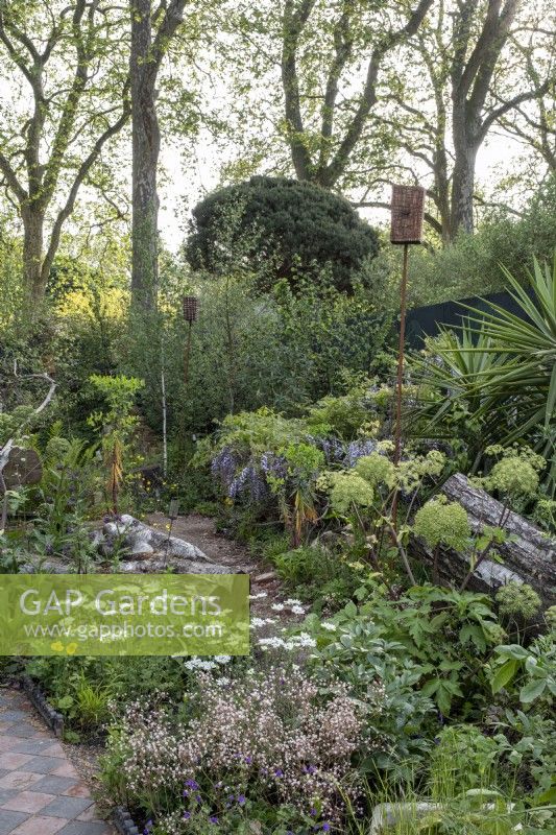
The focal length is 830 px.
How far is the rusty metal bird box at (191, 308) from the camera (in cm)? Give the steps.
Edge pixels: (190, 296), (190, 325)
Actual size ≈ 30.2 cm
Size in the image = 325 - 296 = 29 px
Depth = focal length × actual size / size in the image = 830 × 30.2 / 29 = 864.3 cm
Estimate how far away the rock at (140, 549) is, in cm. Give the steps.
Edge pixels: (129, 549), (153, 549)
Actual size ≈ 16.2 cm
Size in the image = 153 - 129 = 24 px
Depth = focal length × actual size / size in the image = 830 × 16.2 / 24 = 560.2 cm
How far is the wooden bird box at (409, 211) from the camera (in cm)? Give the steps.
Edge pixels: (408, 185), (405, 244)
Actual size ≈ 32.6 cm
Size in the image = √((408 - 405)² + (244 - 185)²) = 59 px
Depth = focal length × actual size / size in the image = 830 × 32.6 / 59 = 458.6 cm
